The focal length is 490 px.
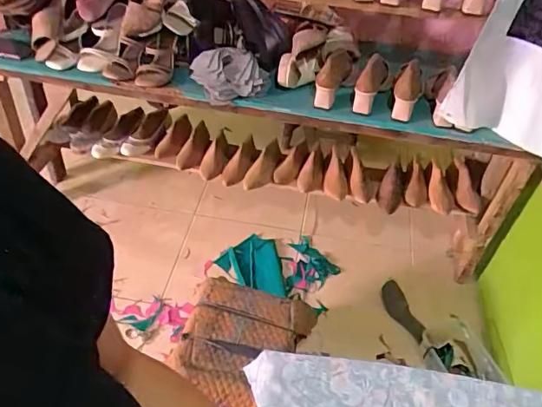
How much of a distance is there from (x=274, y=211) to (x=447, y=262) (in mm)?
670

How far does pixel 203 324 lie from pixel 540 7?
1.074m

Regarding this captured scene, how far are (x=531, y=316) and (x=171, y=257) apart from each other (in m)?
1.216

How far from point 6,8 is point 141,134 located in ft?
1.824

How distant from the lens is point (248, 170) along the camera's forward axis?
5.498 feet

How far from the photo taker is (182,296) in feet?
5.194

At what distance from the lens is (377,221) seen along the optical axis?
5.936 ft

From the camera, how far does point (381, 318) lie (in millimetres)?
1554

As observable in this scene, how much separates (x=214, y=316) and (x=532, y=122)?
936 millimetres

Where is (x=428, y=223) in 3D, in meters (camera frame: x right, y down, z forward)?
(0.582, 0.074, 1.793)

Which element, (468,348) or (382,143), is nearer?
(468,348)

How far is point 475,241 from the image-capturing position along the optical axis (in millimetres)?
1586

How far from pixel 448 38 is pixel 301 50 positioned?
528 millimetres

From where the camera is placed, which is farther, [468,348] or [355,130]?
[468,348]

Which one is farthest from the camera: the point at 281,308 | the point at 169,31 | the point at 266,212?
the point at 266,212

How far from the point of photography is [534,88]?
117.2 cm

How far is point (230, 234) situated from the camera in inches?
71.12

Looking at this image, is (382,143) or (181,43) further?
(382,143)

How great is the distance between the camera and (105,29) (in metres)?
1.390

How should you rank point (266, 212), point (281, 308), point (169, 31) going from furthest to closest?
1. point (266, 212)
2. point (169, 31)
3. point (281, 308)

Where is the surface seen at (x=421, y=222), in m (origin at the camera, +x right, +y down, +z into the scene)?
(0.558, 0.071, 1.810)

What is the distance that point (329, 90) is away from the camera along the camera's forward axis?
1.261m

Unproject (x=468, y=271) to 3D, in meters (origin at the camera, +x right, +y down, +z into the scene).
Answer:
(0.670, 0.229, 1.641)
